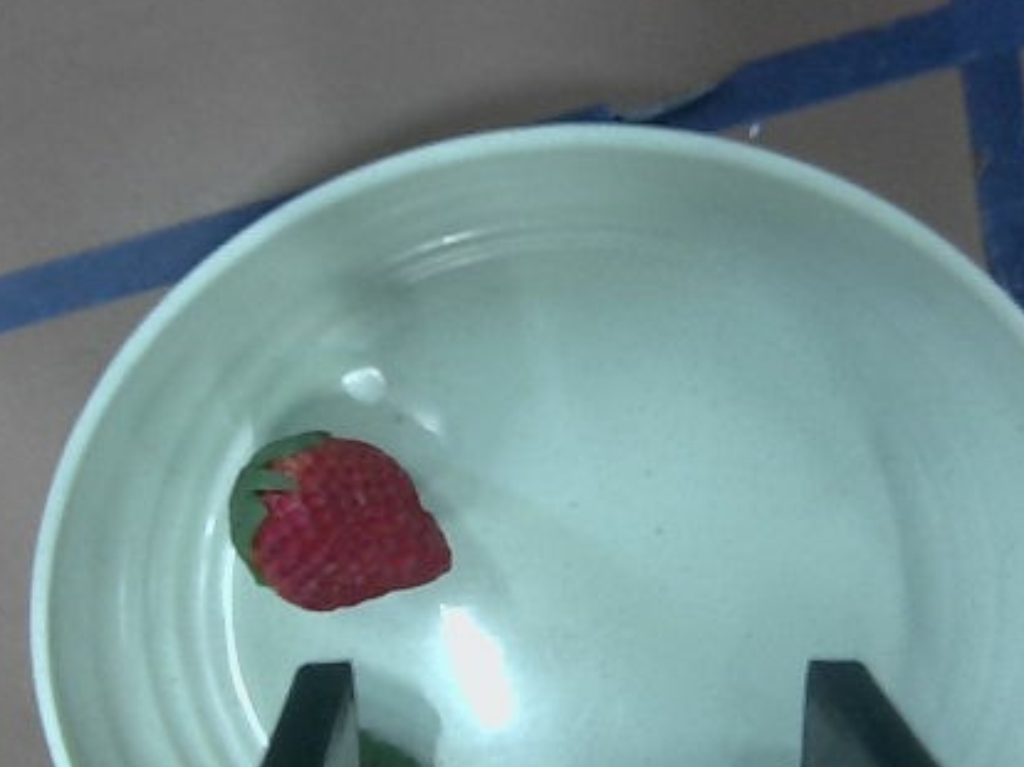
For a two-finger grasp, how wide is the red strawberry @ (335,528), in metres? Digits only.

0.03

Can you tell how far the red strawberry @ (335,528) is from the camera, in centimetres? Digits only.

19

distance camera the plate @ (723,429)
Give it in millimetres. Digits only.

210

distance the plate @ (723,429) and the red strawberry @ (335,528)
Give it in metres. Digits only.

0.07

